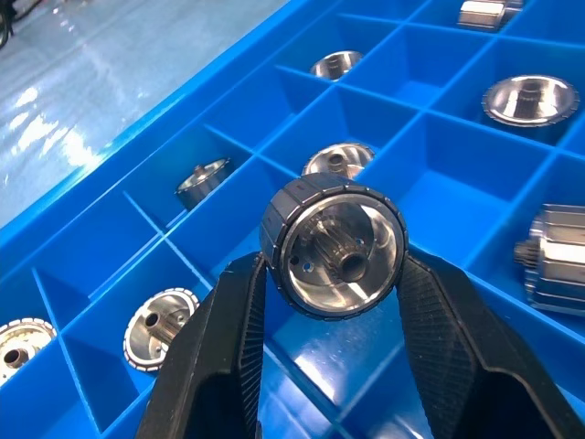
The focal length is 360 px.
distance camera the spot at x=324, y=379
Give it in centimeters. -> around 13.3 centimetres
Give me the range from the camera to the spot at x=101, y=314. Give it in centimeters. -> around 15.3 centimetres
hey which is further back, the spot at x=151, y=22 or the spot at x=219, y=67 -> the spot at x=151, y=22
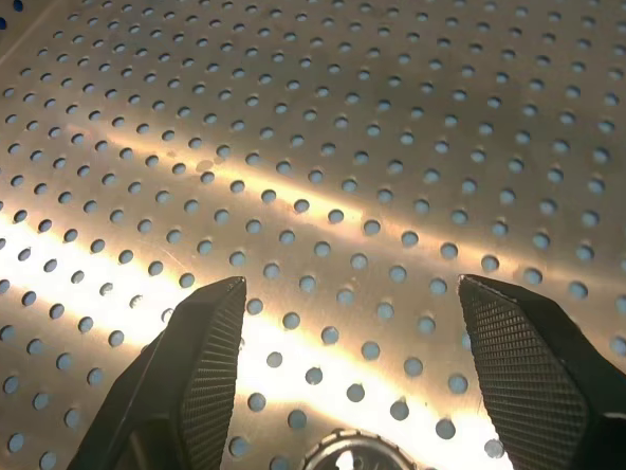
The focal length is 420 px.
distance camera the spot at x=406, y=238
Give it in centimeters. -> around 20.3 centimetres
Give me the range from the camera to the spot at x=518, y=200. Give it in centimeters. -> around 20.6 centimetres
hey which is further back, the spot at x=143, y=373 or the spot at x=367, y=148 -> the spot at x=367, y=148
